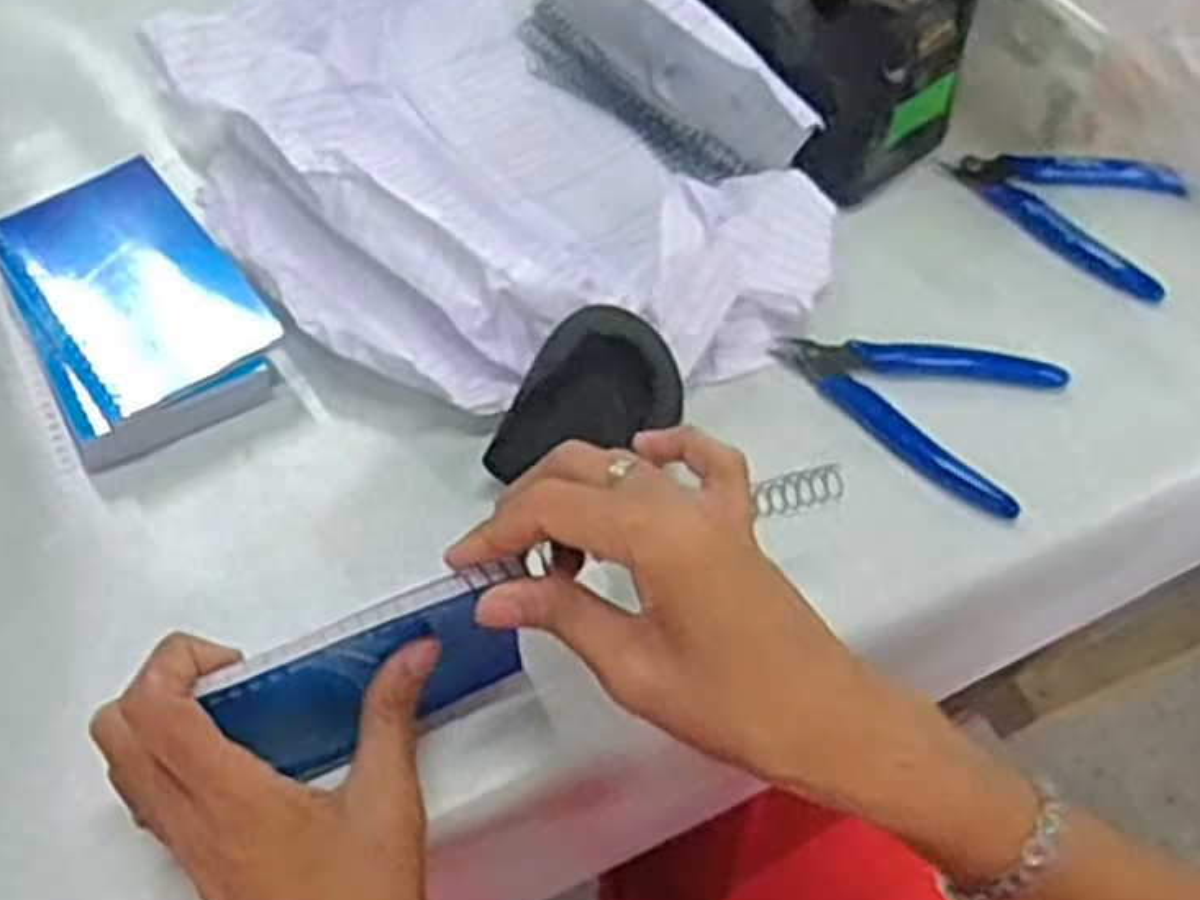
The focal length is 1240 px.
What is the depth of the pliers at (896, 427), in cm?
55.5
